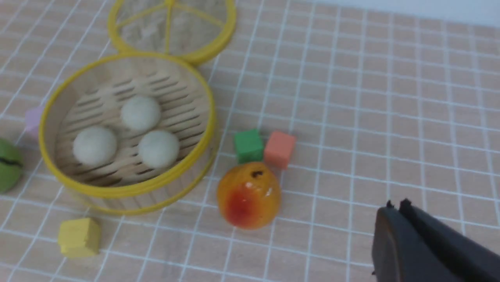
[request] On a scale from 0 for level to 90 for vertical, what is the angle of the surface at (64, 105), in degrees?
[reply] 87
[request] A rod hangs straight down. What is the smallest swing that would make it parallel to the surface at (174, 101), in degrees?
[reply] 88
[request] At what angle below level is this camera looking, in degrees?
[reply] 58
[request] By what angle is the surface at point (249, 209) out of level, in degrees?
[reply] 58
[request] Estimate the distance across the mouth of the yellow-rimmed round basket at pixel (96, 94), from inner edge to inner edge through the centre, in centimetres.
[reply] 21.7
